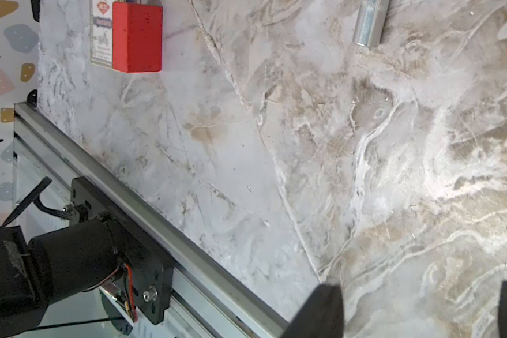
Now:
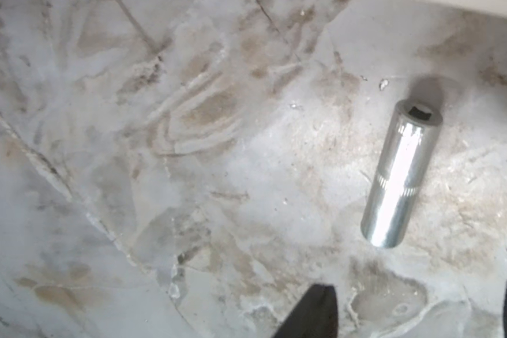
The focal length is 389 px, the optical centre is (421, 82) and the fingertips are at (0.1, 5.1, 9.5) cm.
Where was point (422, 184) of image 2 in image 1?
[388, 14]
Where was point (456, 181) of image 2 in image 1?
[407, 13]
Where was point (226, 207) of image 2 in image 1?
[292, 53]
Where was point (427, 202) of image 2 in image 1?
[392, 30]
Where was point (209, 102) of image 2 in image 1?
out of view
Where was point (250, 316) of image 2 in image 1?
[297, 133]
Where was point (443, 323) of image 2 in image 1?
[402, 121]
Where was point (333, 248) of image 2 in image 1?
[343, 73]
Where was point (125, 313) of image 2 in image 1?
[233, 141]
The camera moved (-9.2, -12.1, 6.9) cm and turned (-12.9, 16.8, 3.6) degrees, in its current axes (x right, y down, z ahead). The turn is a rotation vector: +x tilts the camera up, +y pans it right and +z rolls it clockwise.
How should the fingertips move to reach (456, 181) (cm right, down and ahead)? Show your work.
Match in image 1: (407, 13)
Lens distortion: small
Without the rotation = (407, 13) rotated by (12.9, -16.8, -3.6) degrees = (274, -86)
Parallax in y = -86 − 181 = -267 px
Pixels from centre = -86 − 82 = -168 px
Depth = (focal length × move down − pixels from centre × move ahead) ÷ parallax = (389 × (-12.1) − (-168) × 6.9) ÷ (-267) = (-4706.9 − (-1159.2)) ÷ (-267) = -3547.7 ÷ (-267) = 13.3 cm
Right of the camera ≈ 1.2 cm
Down from the camera ≈ 3.2 cm
Offset = (right, down, depth) − fingertips = (1.2, 3.2, 13.3) − (0.1, 5.1, 9.5) = (1.1, -1.9, 3.8) cm
If I closed now, would that point be between the fingertips? no
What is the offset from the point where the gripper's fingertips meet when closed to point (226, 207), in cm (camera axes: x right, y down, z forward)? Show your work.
Match in image 1: (292, 53)
Lens distortion: small
Without the rotation = (292, 53) rotated by (12.9, -16.8, -3.6) degrees = (131, -37)
Parallax in y = -37 − 207 = -244 px
Pixels from centre = -37 − 82 = -119 px
Depth = (focal length × move down − pixels from centre × move ahead) ÷ parallax = (389 × (-12.1) − (-119) × 6.9) ÷ (-244) = (-4706.9 − (-821.1)) ÷ (-244) = -3885.8 ÷ (-244) = 15.9 cm
Right of the camera ≈ -8.0 cm
Down from the camera ≈ 4.8 cm
Offset = (right, down, depth) − fingertips = (-8.0, 4.8, 15.9) − (0.1, 5.1, 9.5) = (-8.1, -0.3, 6.4) cm
If I closed now, would that point be between the fingertips? no
